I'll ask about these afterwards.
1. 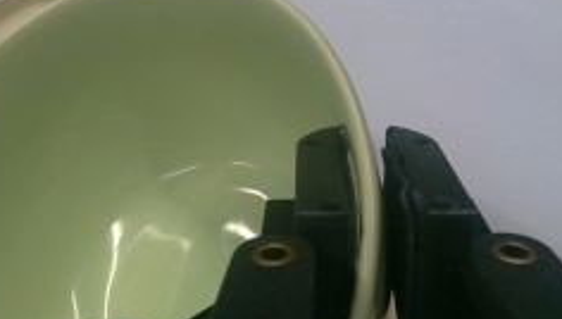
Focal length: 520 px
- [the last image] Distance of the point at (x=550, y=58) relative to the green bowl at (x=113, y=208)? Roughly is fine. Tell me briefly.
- The distance is about 186 mm.
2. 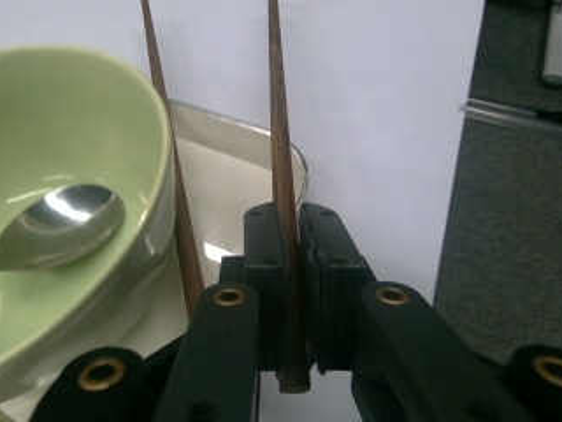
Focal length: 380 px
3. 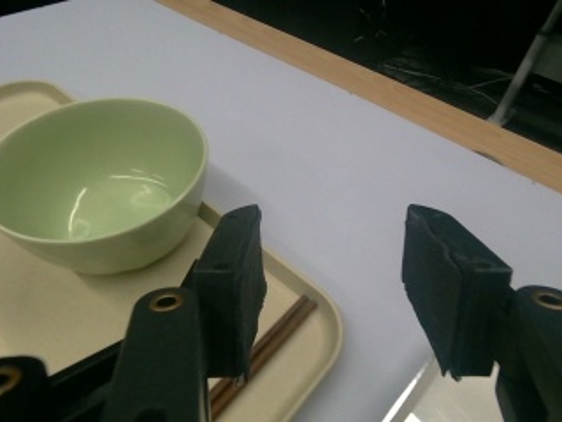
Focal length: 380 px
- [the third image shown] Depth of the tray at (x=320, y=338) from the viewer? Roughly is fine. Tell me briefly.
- Maybe 219 mm.
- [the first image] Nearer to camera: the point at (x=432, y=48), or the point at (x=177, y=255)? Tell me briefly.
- The point at (x=177, y=255) is nearer the lens.
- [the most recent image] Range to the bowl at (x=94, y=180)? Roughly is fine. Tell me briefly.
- Maybe 286 mm.
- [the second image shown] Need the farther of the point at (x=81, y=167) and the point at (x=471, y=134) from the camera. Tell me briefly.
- I think the point at (x=471, y=134).
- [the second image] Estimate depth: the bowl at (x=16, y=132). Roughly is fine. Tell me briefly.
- 145 mm or so.
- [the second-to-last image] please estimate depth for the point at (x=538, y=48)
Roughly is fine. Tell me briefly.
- Approximately 1299 mm.
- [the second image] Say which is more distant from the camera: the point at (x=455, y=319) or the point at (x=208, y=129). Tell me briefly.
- It's the point at (x=455, y=319).
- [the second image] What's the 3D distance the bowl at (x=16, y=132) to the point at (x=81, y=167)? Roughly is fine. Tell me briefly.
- ~27 mm
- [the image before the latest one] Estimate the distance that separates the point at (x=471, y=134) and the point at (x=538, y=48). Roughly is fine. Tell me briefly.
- That's roughly 490 mm.
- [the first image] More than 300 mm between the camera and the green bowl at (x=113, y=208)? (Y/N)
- N
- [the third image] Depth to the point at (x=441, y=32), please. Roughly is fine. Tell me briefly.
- Somewhere near 1609 mm.
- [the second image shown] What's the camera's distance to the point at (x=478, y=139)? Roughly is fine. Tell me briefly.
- The point at (x=478, y=139) sits about 1083 mm away.
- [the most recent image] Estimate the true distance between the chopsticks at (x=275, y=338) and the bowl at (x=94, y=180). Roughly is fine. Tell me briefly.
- ~179 mm
